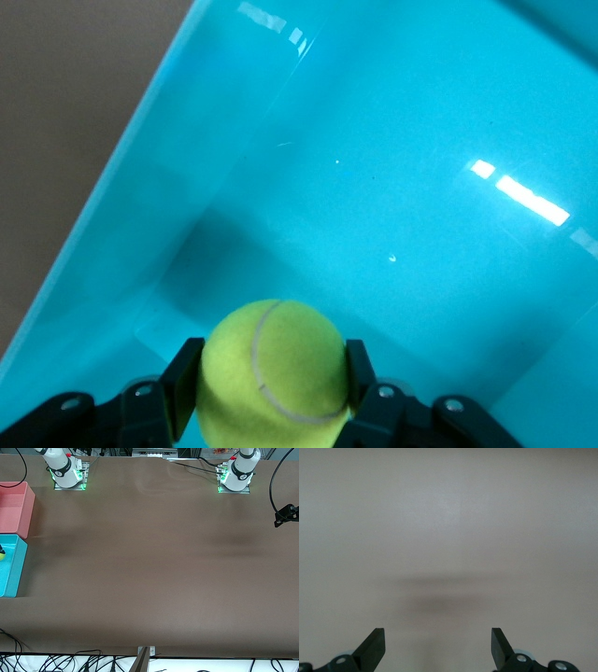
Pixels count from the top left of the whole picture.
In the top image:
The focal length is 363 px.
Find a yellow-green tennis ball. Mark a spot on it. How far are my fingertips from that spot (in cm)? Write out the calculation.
Where the fingertips would meet: pixel (278, 357), depth ≈ 16.4 cm
Yellow-green tennis ball: pixel (275, 369), depth ≈ 12.2 cm
Forward = object depth - fingertip depth = 12.2 - 16.4 = -4.2 cm
Right of the fingertips ≈ 0.2 cm
Down from the fingertips ≈ -1.1 cm
Straight-line distance = √(forward² + right² + down²) = √((-4.2)² + 0.2² + (-1.1)²) = 4.3 cm
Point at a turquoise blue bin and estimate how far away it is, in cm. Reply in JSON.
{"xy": [393, 187], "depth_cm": 20.8}
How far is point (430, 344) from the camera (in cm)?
22.3
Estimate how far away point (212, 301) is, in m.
0.237
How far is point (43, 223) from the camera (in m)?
0.240
